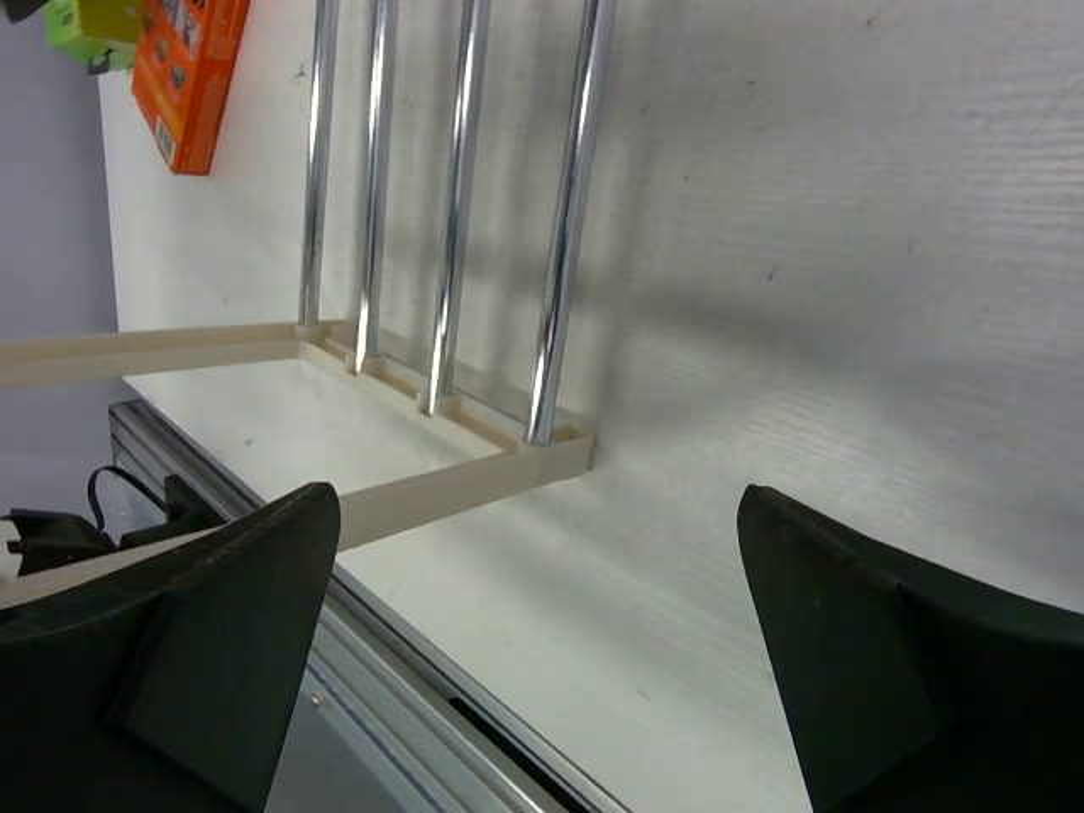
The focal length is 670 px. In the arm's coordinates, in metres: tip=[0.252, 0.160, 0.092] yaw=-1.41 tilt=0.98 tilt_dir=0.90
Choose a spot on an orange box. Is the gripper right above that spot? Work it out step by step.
Orange box: pixel (190, 38)
Where the gripper would land: (734, 421)
Error right in the picture ~ -0.359 m
Error up in the picture ~ 0.185 m
Picture right, in the arm's axes = (cos(yaw), sin(yaw)) = (cos(-1.41), sin(-1.41)) = (0.160, -0.987)
Picture up, in the arm's axes = (-sin(yaw), cos(yaw)) = (0.987, 0.160)
Move = error right * picture right + error up * picture up = -0.359 * (0.160, -0.987) + 0.185 * (0.987, 0.160) = (0.125, 0.384) m
New position = tip + move = (0.252, 0.160) + (0.125, 0.384) = (0.377, 0.544) m
Distance to move = sqrt(0.125**2 + 0.384**2) = 0.404 m
Lined up (within 0.02 m)? 0.404 >= 0.02, so no
